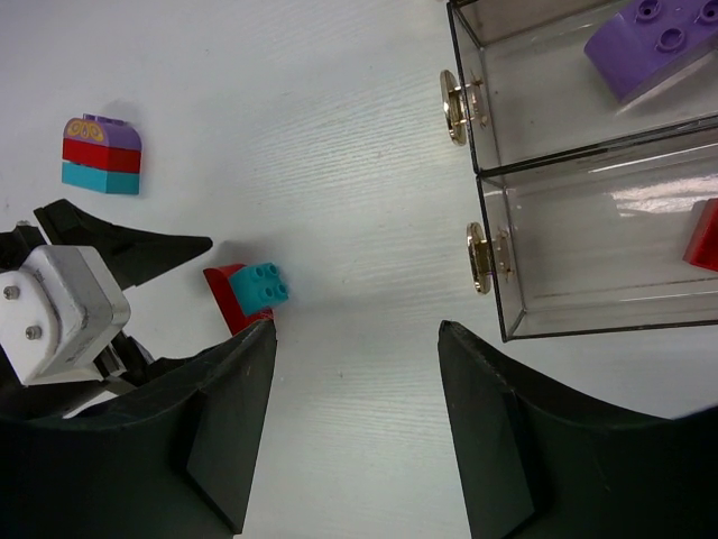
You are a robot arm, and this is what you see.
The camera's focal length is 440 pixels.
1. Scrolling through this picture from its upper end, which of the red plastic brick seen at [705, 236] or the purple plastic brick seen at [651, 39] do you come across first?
the purple plastic brick
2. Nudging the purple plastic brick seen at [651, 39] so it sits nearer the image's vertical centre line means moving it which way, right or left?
left
